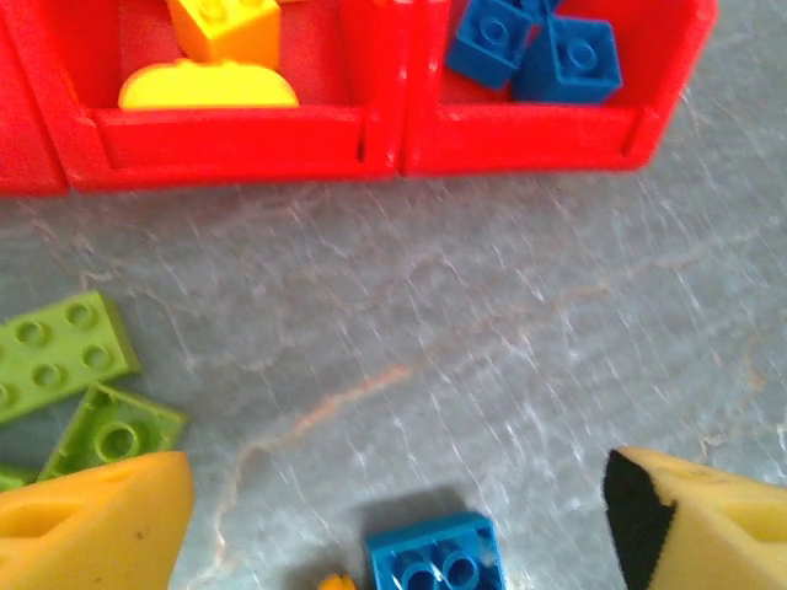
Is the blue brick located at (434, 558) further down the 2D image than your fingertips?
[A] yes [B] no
A
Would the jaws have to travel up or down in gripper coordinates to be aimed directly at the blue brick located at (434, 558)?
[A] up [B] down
B
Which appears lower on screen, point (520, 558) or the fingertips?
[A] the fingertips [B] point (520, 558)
B
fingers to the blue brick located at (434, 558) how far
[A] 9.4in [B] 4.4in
B
